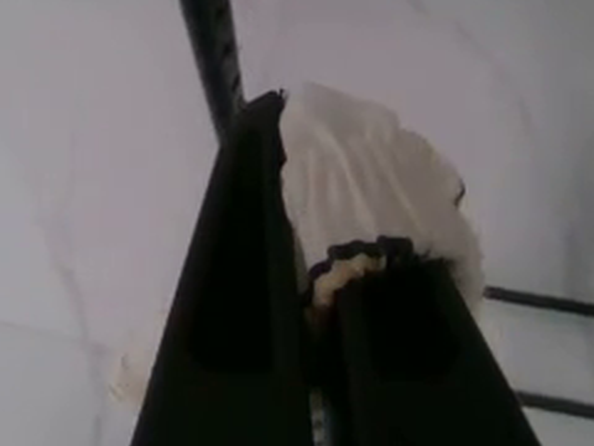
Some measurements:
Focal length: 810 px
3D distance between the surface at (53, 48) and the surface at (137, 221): 0.40 metres
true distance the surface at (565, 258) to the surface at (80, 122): 0.82 metres
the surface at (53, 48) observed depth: 1.43 metres
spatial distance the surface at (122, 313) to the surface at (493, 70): 0.74 metres
